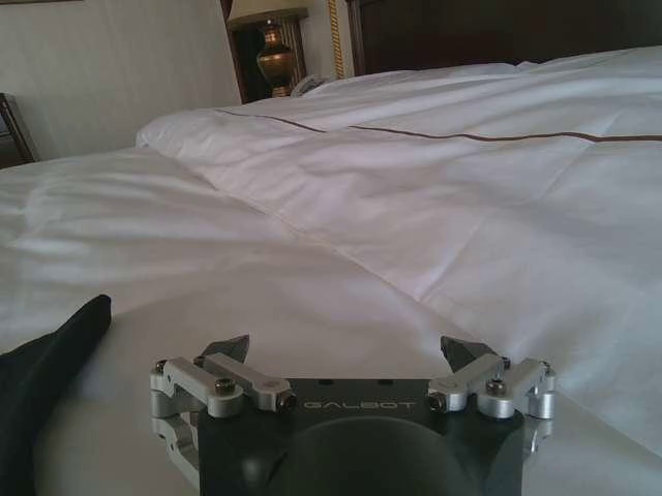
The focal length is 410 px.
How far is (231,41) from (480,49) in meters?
2.452

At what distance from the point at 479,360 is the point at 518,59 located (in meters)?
1.399

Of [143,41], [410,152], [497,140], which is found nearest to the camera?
[497,140]

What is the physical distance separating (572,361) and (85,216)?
568mm

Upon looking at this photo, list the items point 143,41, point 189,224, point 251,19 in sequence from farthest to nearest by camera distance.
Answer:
point 143,41
point 251,19
point 189,224

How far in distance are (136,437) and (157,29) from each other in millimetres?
3508

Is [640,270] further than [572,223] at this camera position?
No

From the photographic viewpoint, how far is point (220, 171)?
2.083 feet

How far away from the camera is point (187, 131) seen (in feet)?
3.098

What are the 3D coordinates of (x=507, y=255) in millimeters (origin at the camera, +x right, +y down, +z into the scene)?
(100, 3, 225)

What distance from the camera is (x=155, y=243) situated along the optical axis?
432 mm

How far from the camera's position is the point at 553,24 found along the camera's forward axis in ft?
3.753

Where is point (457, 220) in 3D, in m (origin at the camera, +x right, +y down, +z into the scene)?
(0.086, -0.020, 0.266)

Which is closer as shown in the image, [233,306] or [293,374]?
[293,374]

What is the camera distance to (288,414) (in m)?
0.115

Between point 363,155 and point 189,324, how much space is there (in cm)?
26.6

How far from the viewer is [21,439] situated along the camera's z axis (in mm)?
174

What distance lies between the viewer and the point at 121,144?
3068mm

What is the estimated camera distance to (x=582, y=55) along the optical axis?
3.600 ft

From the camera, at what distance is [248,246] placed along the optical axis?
0.382m

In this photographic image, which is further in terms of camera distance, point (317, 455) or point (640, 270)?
point (640, 270)

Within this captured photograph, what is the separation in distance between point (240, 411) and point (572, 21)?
1382 mm

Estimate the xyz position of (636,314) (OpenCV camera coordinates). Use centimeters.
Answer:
(13.2, 2.7, 17.2)
